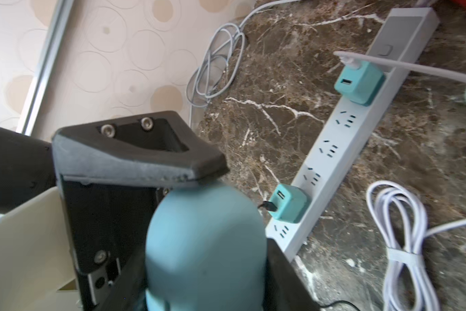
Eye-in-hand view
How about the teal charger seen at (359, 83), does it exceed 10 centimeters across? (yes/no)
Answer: no
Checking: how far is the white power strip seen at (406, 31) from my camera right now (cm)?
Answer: 26.9 centimeters
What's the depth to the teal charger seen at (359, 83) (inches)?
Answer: 10.0 inches
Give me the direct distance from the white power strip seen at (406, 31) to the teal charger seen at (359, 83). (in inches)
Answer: 3.5 inches
